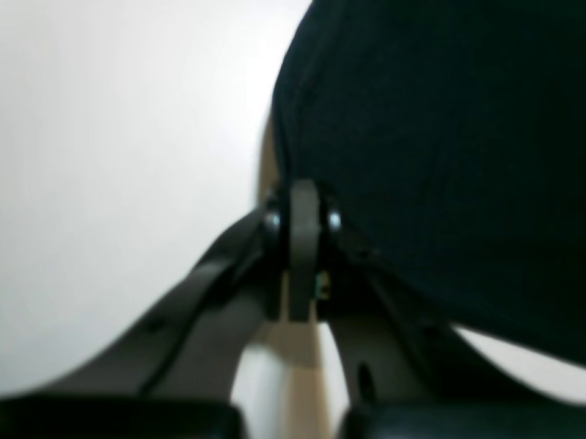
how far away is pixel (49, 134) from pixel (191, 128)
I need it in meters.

around 0.070 meters

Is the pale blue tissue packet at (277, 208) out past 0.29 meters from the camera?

I can't tell, because I don't see any pale blue tissue packet.

